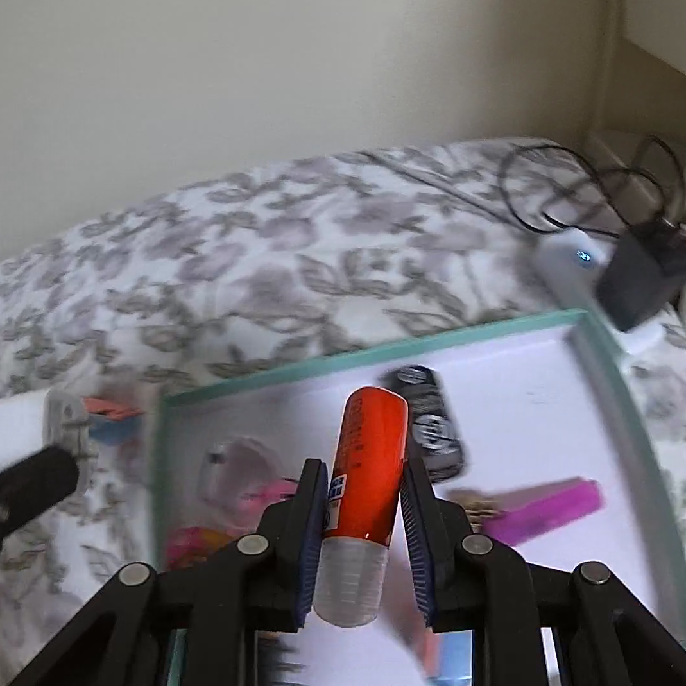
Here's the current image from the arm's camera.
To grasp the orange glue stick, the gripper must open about 0.020 meters.
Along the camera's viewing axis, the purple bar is 0.185 meters out.
